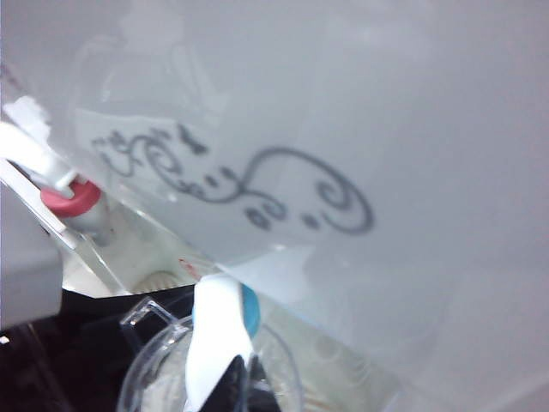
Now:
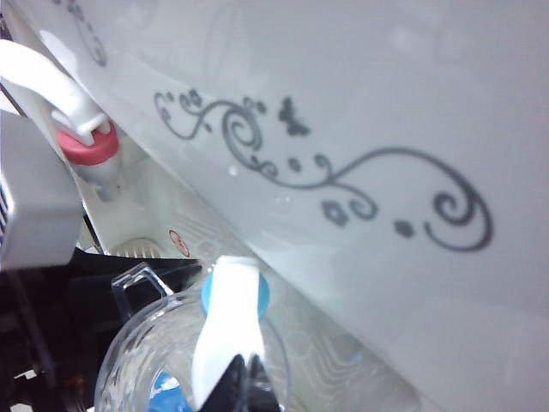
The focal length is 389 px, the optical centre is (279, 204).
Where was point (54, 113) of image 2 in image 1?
[33, 176]
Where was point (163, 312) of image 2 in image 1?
[173, 340]
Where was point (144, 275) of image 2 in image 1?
[149, 308]
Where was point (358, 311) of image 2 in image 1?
[314, 306]
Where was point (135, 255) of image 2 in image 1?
[153, 289]
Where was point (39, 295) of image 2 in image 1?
[52, 348]
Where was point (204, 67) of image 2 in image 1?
[114, 109]
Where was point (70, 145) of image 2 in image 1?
[54, 201]
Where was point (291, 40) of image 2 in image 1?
[160, 71]
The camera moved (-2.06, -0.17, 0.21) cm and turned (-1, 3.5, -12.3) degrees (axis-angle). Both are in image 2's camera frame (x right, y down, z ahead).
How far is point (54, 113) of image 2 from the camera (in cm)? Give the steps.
Same point in image 1: (33, 176)
Lens distortion: small
With the camera's turn undone = (33, 176) rotated by (1, -3.5, 12.3) degrees = (11, 111)
Parallax in x = 11 - 54 = -43 px
Pixels from centre = 11 - 279 = -268 px
Depth = (focal length · move right - pixels from centre · move ahead) / parallax = (389 · (-2.06) - (-268) · 0.21) / (-43) = (-801.34 - (-56.28)) / (-43) = -745.06 / (-43) = 17.3 cm
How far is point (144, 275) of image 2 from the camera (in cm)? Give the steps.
Same point in image 1: (149, 308)
Lens distortion: small
With the camera's turn undone = (149, 308) rotated by (1, -3.5, 12.3) degrees = (104, 270)
Parallax in x = 104 - 144 = -40 px
Pixels from centre = 104 - 279 = -175 px
Depth = (focal length · move right - pixels from centre · move ahead) / parallax = (389 · (-2.06) - (-175) · 0.21) / (-40) = (-801.34 - (-36.75)) / (-40) = -764.59 / (-40) = 19.1 cm
